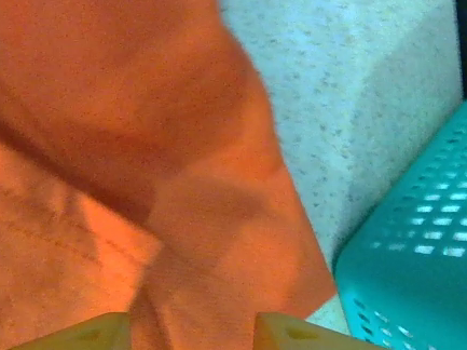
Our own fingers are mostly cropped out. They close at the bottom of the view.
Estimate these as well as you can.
up-down alignment to the orange cloth at [56, 130], tool frame (meters):
0.03 up
sideways move to the orange cloth at [56, 130] (meters):
0.04 left
